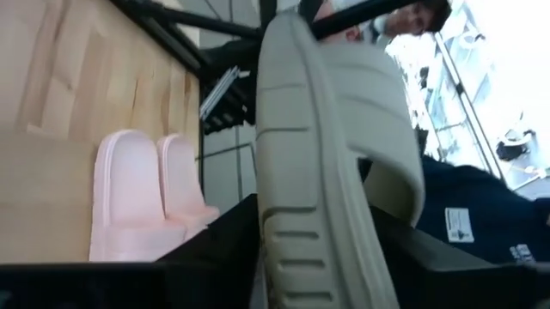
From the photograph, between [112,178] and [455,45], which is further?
[455,45]

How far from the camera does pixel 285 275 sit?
0.062 metres

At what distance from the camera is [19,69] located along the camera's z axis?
0.326m

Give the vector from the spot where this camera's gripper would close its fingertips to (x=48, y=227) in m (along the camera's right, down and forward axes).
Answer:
(-0.238, 0.051, 0.164)

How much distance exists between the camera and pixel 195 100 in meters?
0.663

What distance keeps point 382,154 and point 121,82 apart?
50.3cm

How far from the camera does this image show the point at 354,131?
2.90 inches

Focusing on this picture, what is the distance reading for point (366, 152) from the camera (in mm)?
73

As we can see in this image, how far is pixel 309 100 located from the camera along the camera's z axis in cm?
7.7

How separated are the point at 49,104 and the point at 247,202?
0.383 meters

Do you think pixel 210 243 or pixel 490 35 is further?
pixel 490 35

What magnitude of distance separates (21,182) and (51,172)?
2.7cm

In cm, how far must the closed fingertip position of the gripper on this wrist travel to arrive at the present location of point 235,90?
75.5

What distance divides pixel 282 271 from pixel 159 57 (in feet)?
2.011

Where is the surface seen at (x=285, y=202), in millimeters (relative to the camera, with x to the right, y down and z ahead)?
(2, 11, 66)

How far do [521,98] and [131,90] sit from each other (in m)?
4.222

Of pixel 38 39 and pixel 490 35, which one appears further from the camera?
pixel 490 35

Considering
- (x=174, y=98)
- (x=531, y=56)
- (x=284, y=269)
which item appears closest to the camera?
(x=284, y=269)

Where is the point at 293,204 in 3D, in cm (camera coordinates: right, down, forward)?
(0.4, 1.1, 6.6)

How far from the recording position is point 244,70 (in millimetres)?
704

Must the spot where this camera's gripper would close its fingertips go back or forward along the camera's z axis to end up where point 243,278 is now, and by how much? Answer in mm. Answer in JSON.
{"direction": "back", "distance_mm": 35}

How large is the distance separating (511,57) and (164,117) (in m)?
4.230

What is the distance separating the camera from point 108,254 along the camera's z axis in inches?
11.53

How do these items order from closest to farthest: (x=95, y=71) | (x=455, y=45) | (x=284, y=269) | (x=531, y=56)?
(x=284, y=269)
(x=95, y=71)
(x=531, y=56)
(x=455, y=45)

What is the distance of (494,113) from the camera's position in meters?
3.430

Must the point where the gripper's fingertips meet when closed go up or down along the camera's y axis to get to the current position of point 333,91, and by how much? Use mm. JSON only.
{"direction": "up", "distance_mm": 37}

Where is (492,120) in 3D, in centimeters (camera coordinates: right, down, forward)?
(268.7, -45.6, 343.6)
